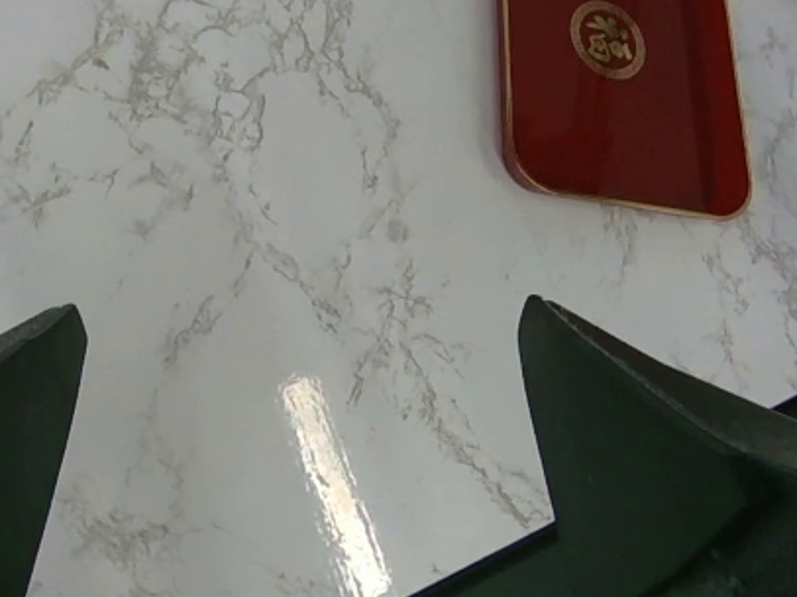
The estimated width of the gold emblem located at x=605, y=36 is 5.7 centimetres.
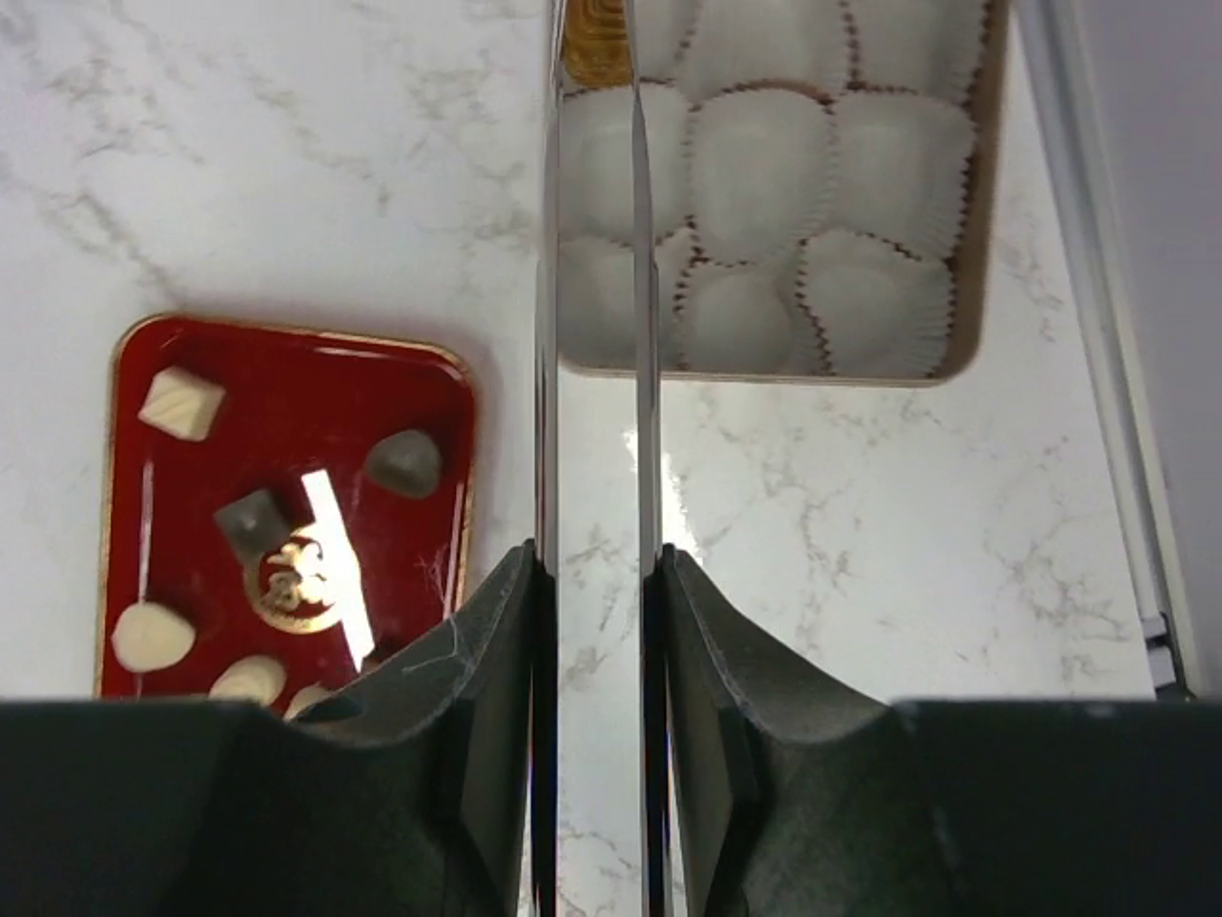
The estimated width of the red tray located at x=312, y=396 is 16.6 centimetres.
